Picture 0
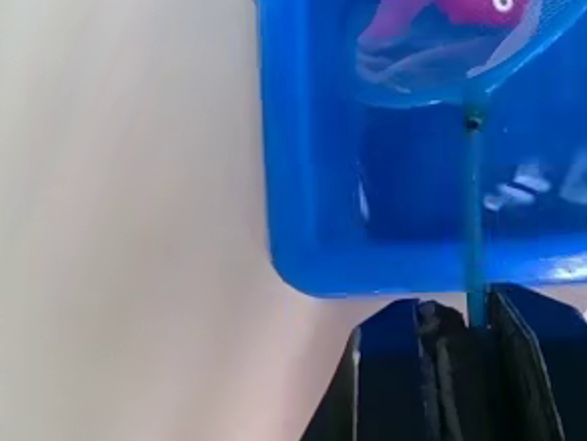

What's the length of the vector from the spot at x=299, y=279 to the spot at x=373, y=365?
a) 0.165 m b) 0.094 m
b
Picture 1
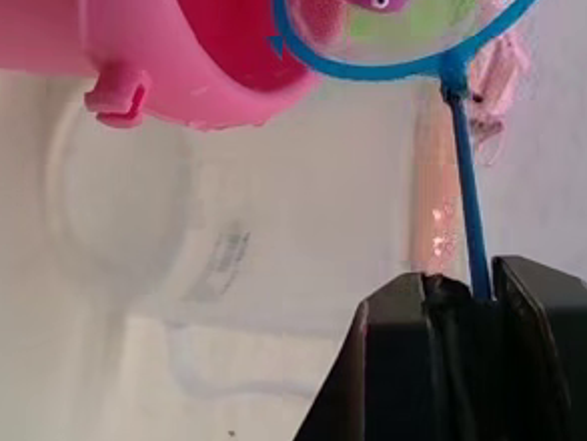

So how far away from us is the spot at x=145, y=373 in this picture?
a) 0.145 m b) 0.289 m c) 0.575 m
b
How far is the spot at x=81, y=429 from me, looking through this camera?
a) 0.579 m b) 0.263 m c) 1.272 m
b
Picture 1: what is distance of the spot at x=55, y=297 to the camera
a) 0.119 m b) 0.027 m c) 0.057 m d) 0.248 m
d
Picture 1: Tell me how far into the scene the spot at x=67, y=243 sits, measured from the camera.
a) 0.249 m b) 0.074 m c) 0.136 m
a
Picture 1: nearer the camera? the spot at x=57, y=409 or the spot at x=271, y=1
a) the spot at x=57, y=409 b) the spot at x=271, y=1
b
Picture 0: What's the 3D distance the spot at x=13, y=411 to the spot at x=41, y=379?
0.014 m
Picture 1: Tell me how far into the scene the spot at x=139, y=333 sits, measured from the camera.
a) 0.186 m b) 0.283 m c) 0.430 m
b
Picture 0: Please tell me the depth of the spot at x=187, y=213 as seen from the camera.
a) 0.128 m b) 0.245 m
b
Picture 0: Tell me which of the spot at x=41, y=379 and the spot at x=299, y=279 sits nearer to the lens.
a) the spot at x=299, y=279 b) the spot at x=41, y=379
a
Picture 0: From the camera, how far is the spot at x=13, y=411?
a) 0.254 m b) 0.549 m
a
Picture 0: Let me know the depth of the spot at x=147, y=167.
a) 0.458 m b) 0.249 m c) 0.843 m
b
